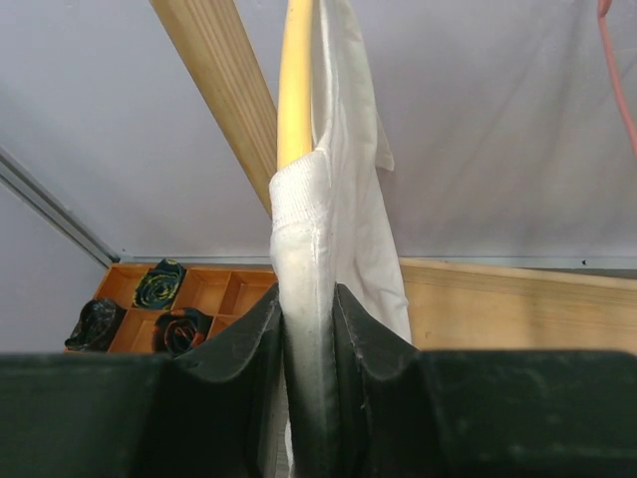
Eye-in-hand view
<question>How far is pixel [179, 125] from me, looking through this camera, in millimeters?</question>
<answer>~510mm</answer>
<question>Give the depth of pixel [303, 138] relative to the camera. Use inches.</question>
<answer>~5.2in</answer>
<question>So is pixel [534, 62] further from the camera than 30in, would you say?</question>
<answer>no</answer>
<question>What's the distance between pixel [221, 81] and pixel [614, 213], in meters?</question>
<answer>~0.551m</answer>
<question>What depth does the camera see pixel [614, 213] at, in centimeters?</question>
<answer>~52.7cm</answer>
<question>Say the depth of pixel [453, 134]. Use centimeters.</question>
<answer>~46.3cm</answer>
